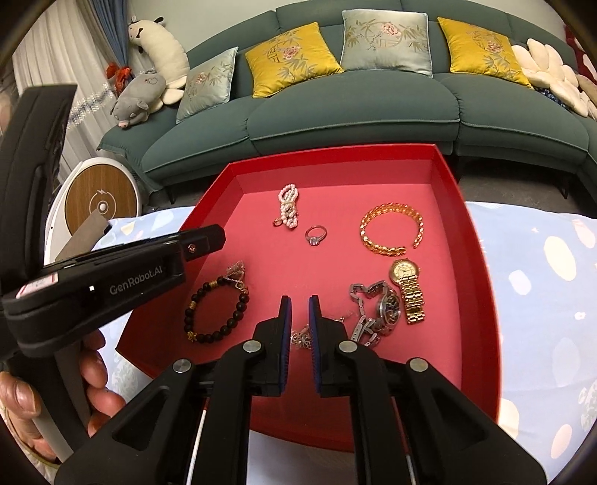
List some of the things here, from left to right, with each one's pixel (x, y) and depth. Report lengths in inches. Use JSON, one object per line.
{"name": "gray plush toy", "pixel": [141, 98], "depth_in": 32.9}
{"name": "light green cushion", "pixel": [208, 84], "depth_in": 36.8}
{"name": "light green cushion", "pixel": [219, 134], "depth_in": 29.9}
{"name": "black bead bracelet", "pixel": [225, 330], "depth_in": 6.4}
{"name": "red tray", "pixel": [293, 219], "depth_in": 9.0}
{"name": "yellow cushion", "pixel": [300, 54], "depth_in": 30.6}
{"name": "silver ring", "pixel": [313, 241], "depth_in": 8.1}
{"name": "light green cushion", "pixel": [376, 106], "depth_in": 21.8}
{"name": "gold wristwatch", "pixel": [404, 273], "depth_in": 6.0}
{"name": "gold bracelet", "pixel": [405, 209], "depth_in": 7.8}

